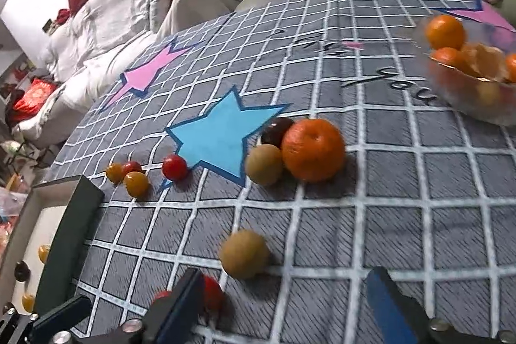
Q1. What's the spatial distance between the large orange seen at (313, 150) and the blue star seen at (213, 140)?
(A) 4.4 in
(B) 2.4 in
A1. A

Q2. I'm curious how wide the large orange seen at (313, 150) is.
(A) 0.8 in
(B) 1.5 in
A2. B

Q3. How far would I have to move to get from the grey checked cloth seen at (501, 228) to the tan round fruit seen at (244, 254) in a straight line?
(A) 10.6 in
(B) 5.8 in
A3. B

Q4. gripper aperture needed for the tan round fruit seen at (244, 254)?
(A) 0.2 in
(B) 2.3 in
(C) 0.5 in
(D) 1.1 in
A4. D

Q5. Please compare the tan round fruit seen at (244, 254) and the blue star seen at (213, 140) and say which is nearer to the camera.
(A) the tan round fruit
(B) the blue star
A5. A

